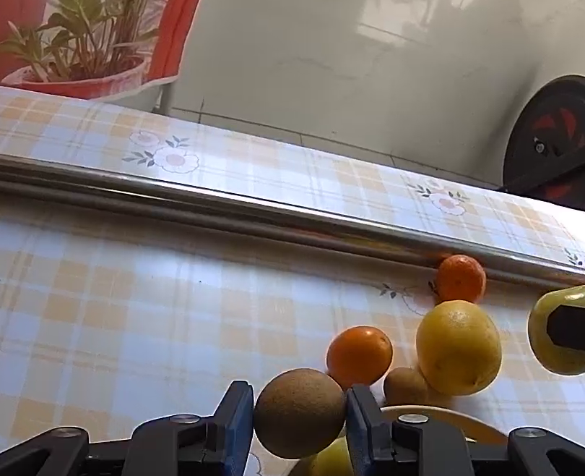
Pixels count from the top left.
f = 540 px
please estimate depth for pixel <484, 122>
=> ~1.61 metres
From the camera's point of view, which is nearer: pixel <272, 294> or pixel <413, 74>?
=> pixel <272, 294>
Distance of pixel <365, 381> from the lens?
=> ~0.30 metres
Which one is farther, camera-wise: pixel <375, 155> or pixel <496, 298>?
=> pixel <375, 155>
